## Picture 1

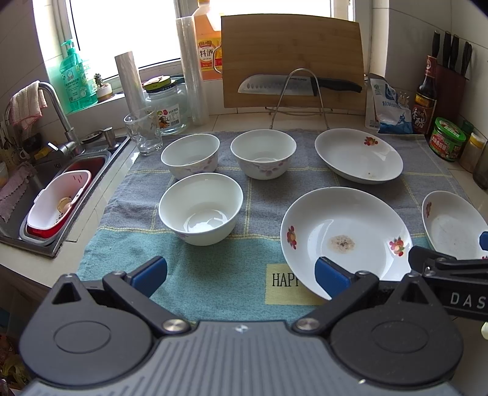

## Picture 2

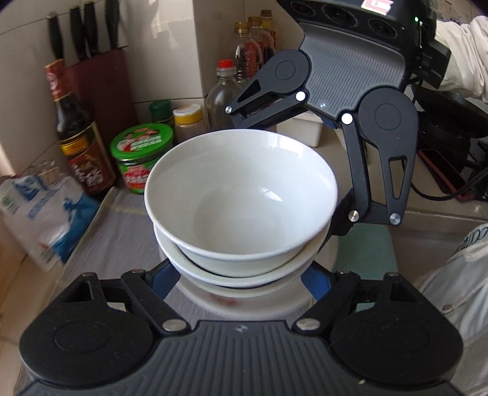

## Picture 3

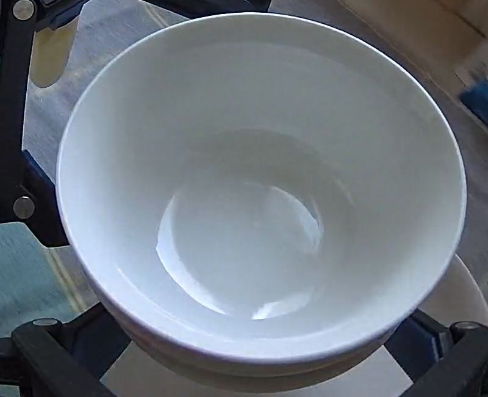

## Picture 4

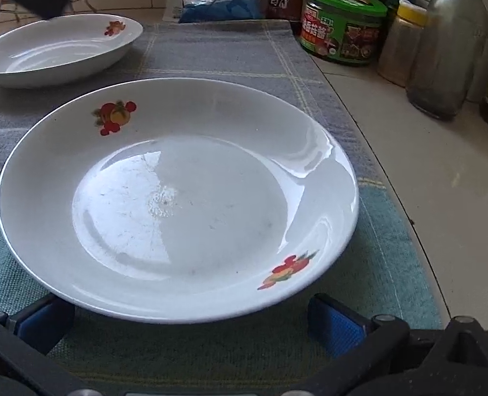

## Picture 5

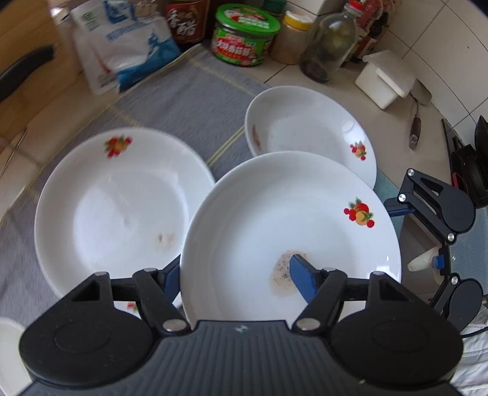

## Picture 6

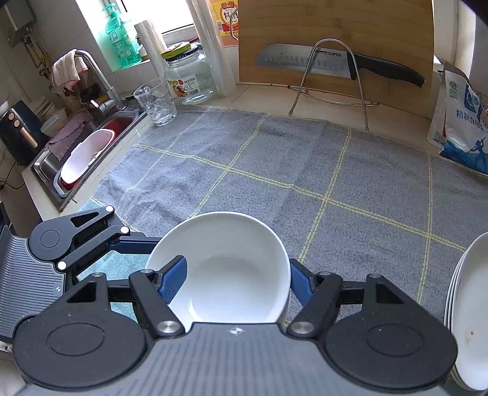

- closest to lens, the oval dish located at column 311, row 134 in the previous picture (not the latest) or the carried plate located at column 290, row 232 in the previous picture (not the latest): the carried plate
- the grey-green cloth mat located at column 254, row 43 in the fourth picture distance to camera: 16.0 in
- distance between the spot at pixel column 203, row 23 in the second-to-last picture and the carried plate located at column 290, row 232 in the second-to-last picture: 13.2 in
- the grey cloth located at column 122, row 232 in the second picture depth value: 11.2 in
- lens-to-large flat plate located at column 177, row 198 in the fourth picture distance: 7.4 in
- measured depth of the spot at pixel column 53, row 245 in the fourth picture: 5.8 in
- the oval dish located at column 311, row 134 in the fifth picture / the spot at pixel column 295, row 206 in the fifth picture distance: 6.2 in
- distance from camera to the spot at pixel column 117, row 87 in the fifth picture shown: 10.0 in
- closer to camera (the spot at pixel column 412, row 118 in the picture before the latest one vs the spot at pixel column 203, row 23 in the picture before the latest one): the spot at pixel column 203, row 23 in the picture before the latest one
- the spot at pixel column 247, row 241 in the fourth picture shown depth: 6.8 in
